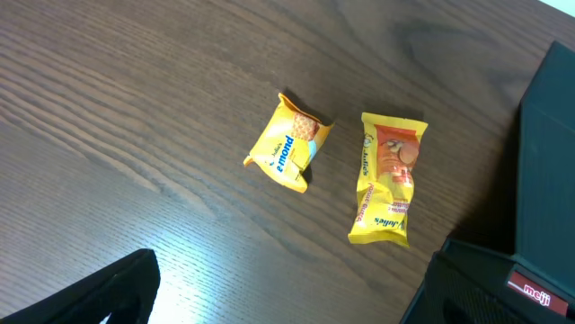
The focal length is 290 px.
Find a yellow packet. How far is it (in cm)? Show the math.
Position in the image: (393, 134)
Endpoints: (381, 240), (395, 118)
Apparent span = √((395 − 381)² + (240 − 118)²) = 123 px
Actual span ≈ 11.2 cm
Depth = focal length × actual span / apparent span = 290 × 11.2 / 123 = 26.4 cm
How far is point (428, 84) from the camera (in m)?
0.30
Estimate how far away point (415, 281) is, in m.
0.29
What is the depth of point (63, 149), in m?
0.28
